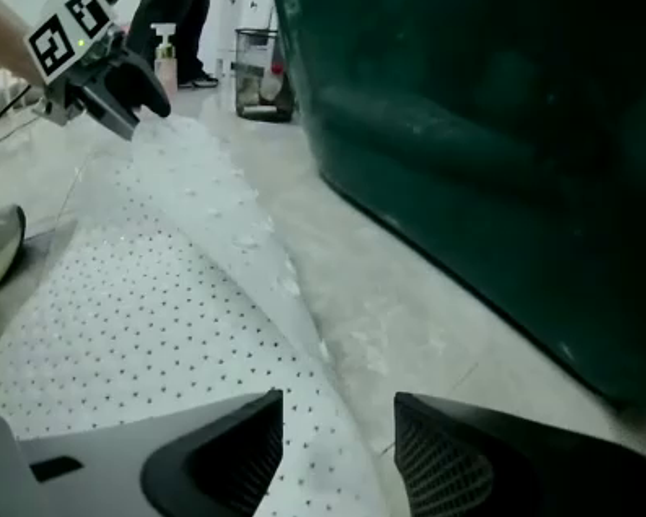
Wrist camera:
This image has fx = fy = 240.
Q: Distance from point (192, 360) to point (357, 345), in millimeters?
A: I'd say 140 millimeters.
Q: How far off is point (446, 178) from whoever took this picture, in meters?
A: Looks like 0.270 meters.
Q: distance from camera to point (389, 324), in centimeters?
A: It's about 23.7 centimeters away.
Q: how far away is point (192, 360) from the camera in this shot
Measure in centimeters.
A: Its depth is about 17.0 centimeters.
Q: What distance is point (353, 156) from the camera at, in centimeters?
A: Roughly 37.5 centimeters from the viewpoint.
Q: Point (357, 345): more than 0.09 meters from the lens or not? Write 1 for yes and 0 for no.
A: 1
